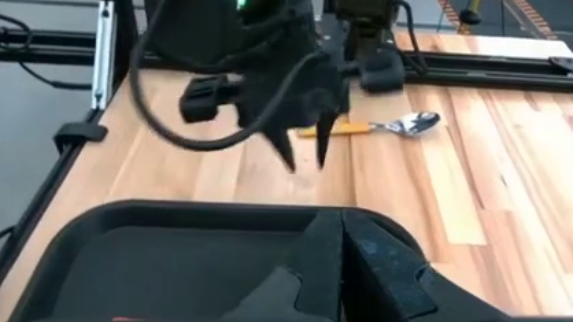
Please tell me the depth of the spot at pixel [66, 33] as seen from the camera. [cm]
73.3 cm
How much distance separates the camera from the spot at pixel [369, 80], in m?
0.342 m
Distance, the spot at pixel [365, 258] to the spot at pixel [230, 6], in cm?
19.7 cm
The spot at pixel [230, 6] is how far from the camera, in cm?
24.2 cm
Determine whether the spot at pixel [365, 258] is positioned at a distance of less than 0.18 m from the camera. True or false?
true
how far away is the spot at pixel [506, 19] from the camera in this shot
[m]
2.815 m
